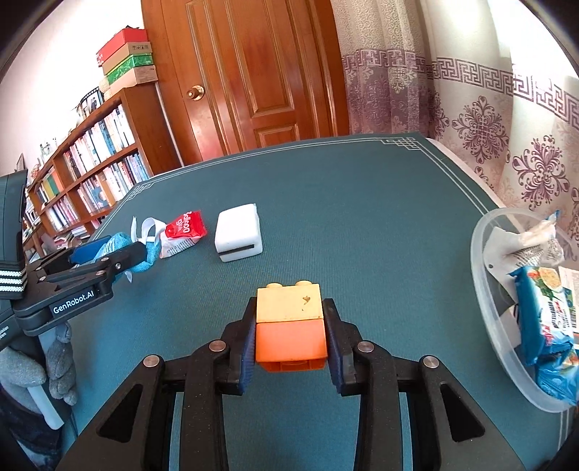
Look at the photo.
Work out which of pixel <173, 159> and pixel <377, 230> is closer to the camera. pixel <377, 230>
Work out which of pixel <391, 109> and pixel <229, 249> is closer to the camera. pixel <229, 249>
Work out which of pixel <371, 74> and pixel <220, 110> is closer to the camera. pixel <371, 74>
How far from the camera would you say pixel <258, 123> is? [centimeters] Leave out the unit. 85.8
Pixel <220, 110> is how far from pixel <371, 74>? [centimeters] Leave out the unit. 68.5
Please estimate how far pixel <258, 123> lies from pixel <173, 159>. [centimeters] Leave out the unit. 45.4
distance from pixel <377, 230> to pixel <229, 249>? [centimeters] Leave out the unit. 15.4
